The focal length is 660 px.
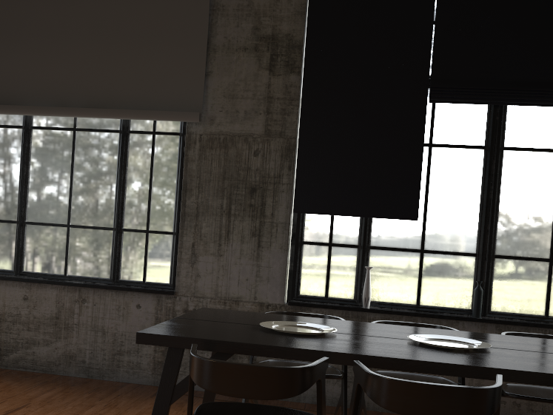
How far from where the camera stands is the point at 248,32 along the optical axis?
673 cm

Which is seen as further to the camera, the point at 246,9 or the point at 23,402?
the point at 246,9

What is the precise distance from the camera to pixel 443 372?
3.56 metres

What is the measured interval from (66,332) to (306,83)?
11.8 feet

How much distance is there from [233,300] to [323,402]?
3.21m

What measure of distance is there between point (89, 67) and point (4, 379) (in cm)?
333

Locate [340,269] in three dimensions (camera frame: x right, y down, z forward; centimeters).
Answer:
(64, 62, 657)

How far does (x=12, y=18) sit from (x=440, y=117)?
4585 millimetres

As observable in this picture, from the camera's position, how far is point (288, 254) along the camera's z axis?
656cm

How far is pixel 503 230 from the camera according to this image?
6.39 meters

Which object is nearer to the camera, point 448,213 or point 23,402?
point 23,402

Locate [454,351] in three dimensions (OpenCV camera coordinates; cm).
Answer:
(109, 88, 403)

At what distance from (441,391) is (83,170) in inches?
198

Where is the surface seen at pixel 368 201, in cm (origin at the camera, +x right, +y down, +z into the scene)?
(90, -5, 649)

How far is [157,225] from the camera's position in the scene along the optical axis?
6853 millimetres

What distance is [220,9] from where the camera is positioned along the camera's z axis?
6.79m

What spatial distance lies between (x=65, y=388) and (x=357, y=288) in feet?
9.99

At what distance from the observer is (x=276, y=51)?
21.9ft

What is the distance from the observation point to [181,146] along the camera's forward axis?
683cm

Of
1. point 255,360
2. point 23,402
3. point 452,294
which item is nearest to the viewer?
point 255,360

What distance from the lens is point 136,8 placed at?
6860 mm

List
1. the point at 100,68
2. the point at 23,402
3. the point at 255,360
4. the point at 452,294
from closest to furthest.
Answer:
1. the point at 255,360
2. the point at 23,402
3. the point at 452,294
4. the point at 100,68

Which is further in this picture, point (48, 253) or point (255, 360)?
point (48, 253)
